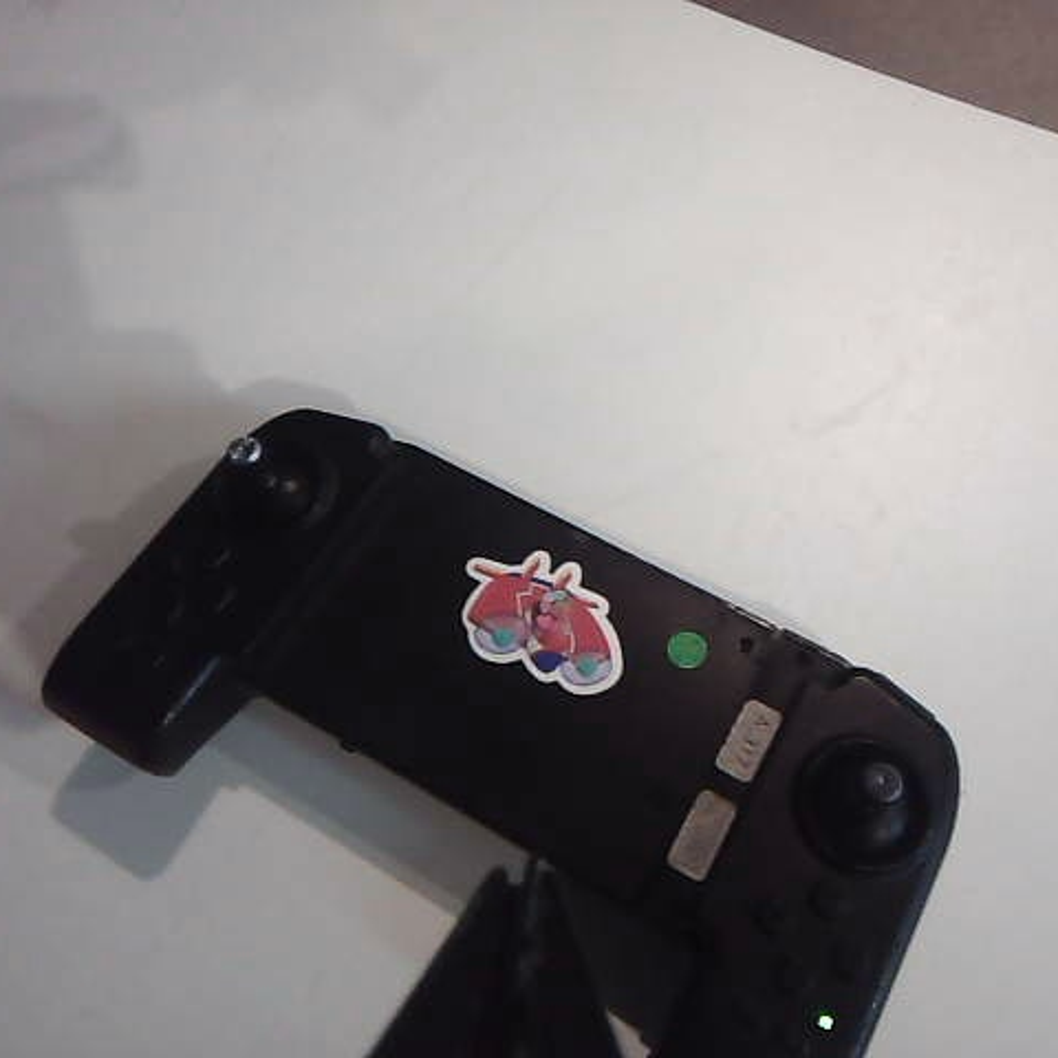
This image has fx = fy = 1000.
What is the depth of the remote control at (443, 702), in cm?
24.4
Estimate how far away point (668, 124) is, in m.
0.348
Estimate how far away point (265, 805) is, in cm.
27.9
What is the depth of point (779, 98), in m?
0.348
